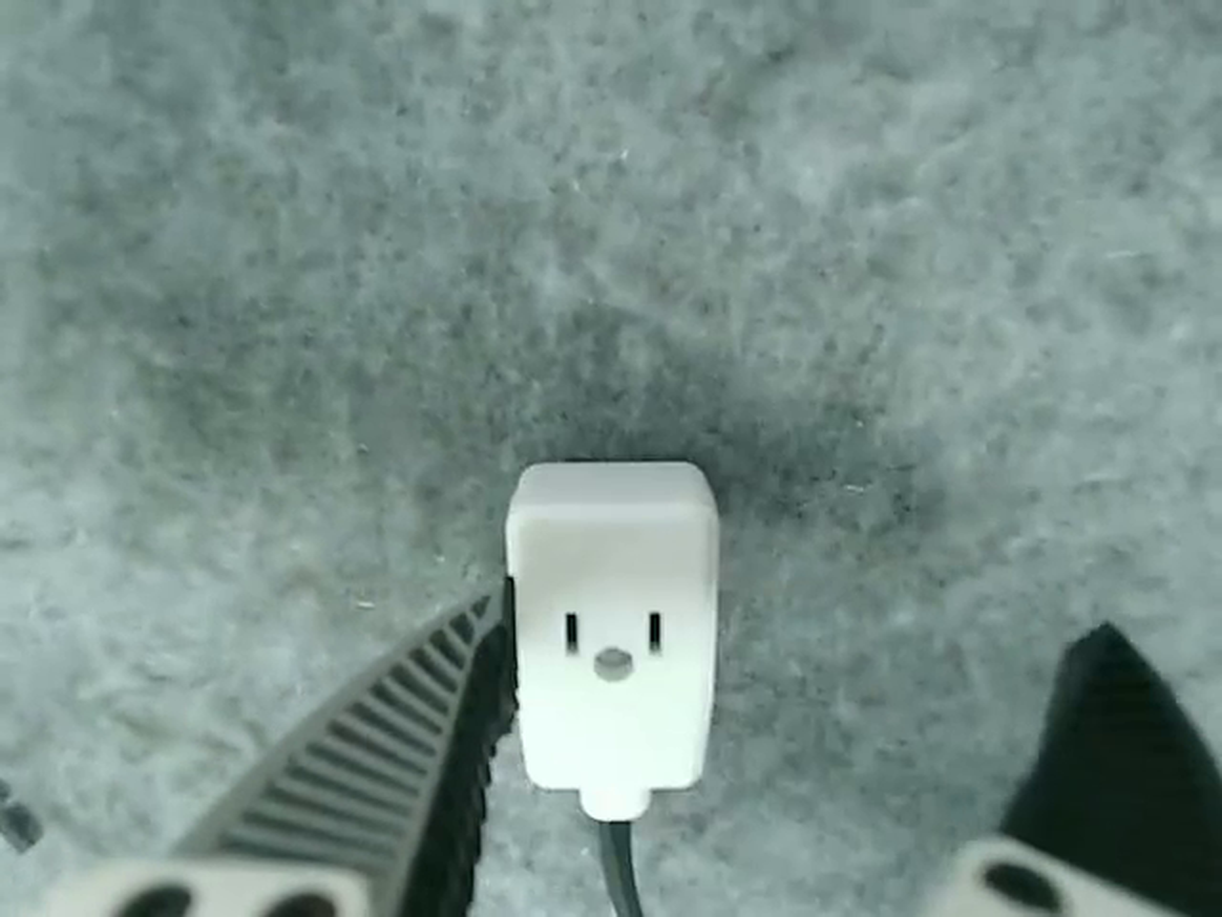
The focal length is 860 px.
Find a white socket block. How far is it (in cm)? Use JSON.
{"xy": [608, 539], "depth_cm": 11.8}
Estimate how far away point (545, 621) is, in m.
0.119
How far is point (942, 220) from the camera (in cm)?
12.0
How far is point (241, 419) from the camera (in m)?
0.136
